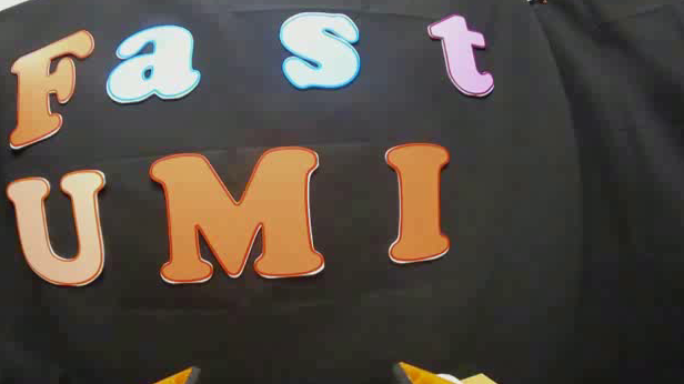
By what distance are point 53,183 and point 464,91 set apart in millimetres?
1071

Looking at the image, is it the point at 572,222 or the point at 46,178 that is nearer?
the point at 46,178

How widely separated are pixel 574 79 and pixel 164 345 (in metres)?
1.483

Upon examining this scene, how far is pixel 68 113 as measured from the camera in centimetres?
68.0

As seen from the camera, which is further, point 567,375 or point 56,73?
point 567,375

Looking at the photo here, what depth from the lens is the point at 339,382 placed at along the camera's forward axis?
2.500 ft

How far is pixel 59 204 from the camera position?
2.153ft

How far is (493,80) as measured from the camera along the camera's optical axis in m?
0.946

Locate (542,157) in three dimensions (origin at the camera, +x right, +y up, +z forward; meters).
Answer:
(0.592, 0.129, 0.953)

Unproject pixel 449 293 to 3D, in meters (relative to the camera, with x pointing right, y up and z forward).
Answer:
(0.273, -0.280, 0.845)

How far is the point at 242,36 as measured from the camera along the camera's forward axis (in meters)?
0.793

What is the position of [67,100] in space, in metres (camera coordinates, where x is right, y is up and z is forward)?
(-0.658, 0.283, 0.683)

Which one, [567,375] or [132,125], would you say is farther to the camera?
[567,375]

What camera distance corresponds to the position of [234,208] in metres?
0.736

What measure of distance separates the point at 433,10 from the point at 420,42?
6.61 inches

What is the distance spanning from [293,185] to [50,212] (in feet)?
1.922

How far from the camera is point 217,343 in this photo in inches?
27.90

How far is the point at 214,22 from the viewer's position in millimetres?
782

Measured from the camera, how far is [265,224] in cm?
74.8

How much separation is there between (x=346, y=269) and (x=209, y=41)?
0.699m

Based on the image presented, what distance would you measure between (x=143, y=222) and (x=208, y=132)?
267 millimetres
